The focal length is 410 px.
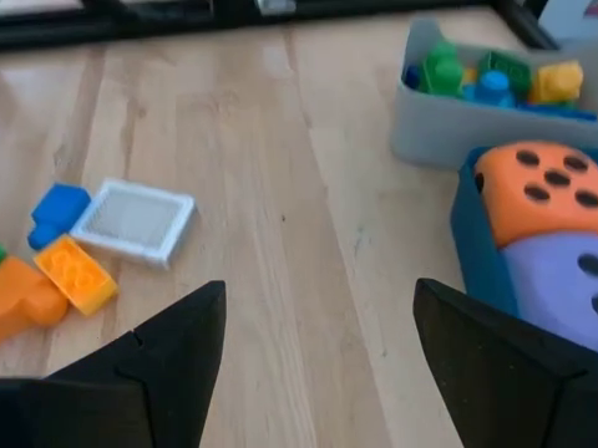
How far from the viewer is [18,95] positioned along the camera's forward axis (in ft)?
1.51

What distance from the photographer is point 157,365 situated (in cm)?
6.1

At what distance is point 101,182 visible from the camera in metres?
0.38

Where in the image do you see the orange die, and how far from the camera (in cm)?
(538,187), 27.9 cm

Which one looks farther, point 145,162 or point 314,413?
point 145,162

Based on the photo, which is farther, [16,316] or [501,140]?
[501,140]

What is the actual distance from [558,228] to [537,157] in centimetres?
5.9

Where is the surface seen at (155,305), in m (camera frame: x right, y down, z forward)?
(-0.114, 0.064, 0.311)

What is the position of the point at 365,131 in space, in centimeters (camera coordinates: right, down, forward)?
(7.0, -9.9, 43.1)

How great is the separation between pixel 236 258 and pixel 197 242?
0.04 m

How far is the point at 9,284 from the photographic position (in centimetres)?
28.5

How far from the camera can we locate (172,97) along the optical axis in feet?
1.51

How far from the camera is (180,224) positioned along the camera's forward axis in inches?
13.17

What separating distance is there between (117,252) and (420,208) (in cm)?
26.7

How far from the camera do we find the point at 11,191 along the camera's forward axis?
14.79 inches

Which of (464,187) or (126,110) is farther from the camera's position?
(126,110)

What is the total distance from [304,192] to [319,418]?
0.645ft

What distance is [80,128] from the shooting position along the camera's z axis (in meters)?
0.43
